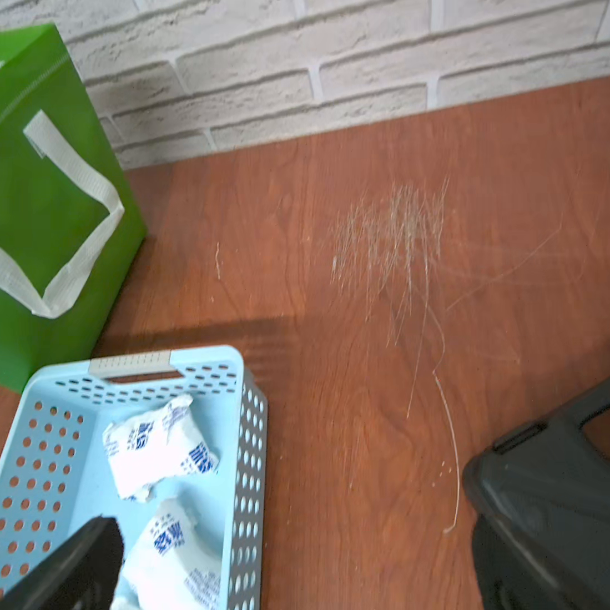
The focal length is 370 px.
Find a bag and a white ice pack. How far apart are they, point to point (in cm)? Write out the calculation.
Bag: pixel (14, 202), depth: about 30.6 cm
White ice pack: pixel (155, 445), depth: about 31.9 cm
Difference in the image plane: about 21.9 cm
Depth difference = 31.9 - 30.6 = 1.3 cm
Distance = sqrt(difference in the image plane^2 + depth difference^2) = sqrt(21.9^2 + 1.3^2) = 21.9 cm
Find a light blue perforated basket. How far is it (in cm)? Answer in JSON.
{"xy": [51, 487], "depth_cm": 34.0}
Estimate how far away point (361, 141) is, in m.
0.461
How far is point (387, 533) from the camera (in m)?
0.276
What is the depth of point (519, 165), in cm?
38.7
